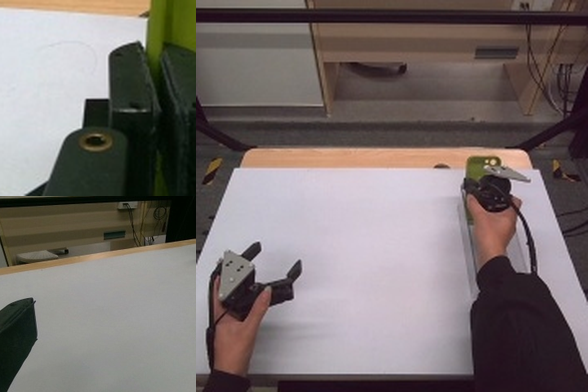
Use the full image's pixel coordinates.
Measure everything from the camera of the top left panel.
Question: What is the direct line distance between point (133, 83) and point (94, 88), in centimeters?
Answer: 13.0 centimeters

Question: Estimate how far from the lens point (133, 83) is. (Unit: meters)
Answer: 0.089 meters

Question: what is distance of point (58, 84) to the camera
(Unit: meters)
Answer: 0.226 meters

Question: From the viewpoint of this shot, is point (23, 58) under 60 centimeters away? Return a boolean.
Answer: true

